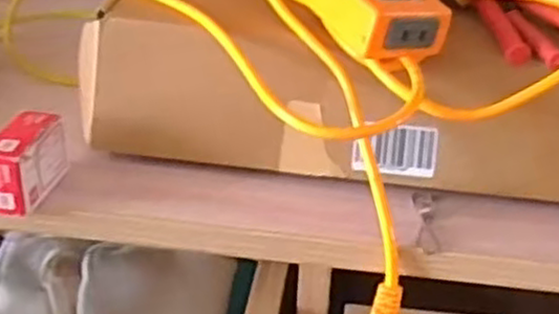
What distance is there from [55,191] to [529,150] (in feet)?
0.94

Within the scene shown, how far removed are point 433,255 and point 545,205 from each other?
8.6 cm

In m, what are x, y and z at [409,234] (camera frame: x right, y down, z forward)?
(0.075, 0.045, 0.439)

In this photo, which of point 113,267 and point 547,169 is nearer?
point 547,169

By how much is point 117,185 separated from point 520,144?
0.809 ft

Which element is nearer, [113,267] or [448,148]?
[448,148]

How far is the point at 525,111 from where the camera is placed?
45.9 centimetres

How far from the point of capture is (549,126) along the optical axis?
458mm

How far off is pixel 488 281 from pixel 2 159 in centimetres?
27.4

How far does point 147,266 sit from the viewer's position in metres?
0.52

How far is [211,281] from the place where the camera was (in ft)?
1.71

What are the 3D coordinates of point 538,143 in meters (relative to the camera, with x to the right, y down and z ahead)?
(0.159, -0.008, 0.459)

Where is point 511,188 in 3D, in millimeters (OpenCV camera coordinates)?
(142, 20, 458)

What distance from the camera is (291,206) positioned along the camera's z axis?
1.541 ft

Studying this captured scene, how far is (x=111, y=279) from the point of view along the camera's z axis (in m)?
0.51

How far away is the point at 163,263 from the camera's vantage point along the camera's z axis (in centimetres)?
52.3

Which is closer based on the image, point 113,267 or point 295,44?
point 295,44

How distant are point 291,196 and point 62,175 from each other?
0.449 ft

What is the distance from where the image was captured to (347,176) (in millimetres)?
469

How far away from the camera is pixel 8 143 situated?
1.410 ft

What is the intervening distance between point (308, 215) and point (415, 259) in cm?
7.4
